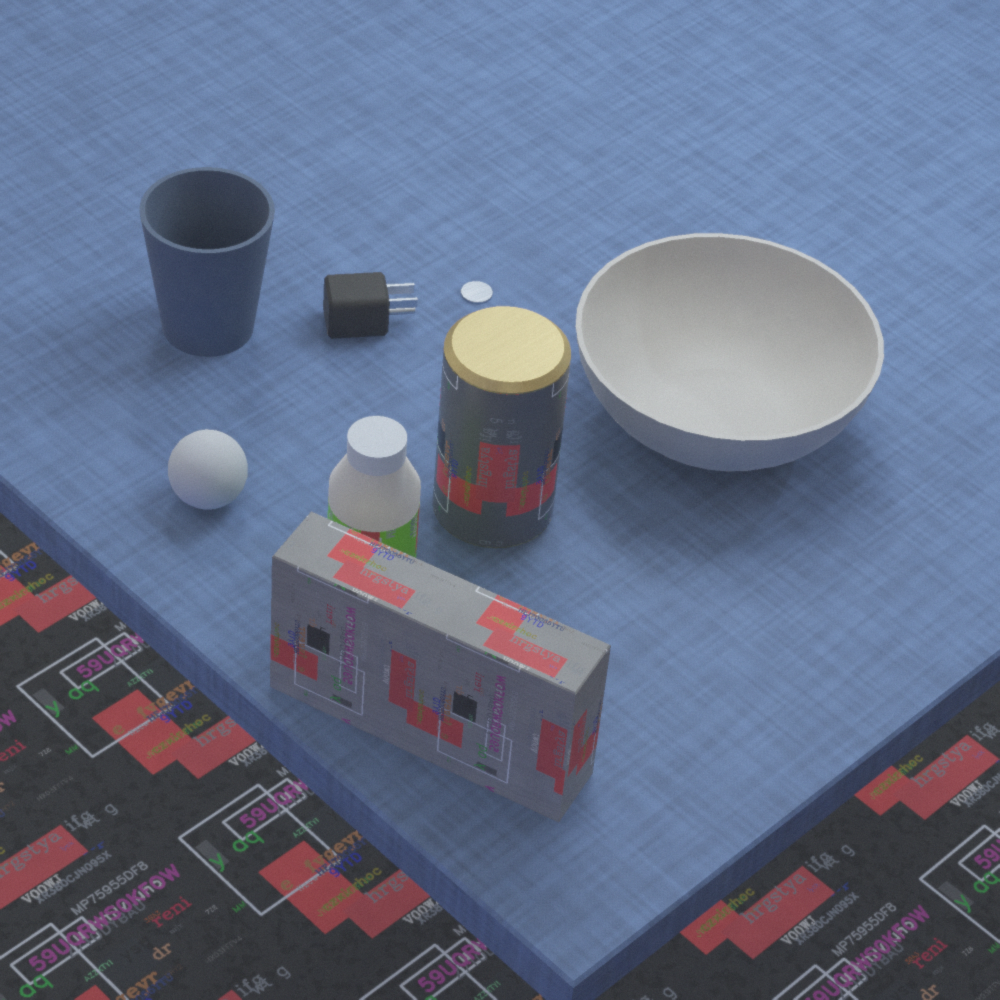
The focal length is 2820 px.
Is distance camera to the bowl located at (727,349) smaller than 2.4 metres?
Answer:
yes
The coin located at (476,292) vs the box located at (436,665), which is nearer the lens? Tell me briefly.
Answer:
the box
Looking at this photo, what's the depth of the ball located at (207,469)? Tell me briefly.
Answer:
Approximately 1.49 metres.
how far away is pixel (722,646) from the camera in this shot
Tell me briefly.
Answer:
Looks like 1.48 metres.
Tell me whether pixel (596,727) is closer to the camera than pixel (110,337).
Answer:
yes
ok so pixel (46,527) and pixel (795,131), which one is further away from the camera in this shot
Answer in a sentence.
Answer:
I think pixel (795,131).
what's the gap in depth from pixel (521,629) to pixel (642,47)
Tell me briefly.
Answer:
0.50 metres more distance.
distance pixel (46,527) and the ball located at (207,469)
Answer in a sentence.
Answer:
I'd say 0.10 metres.
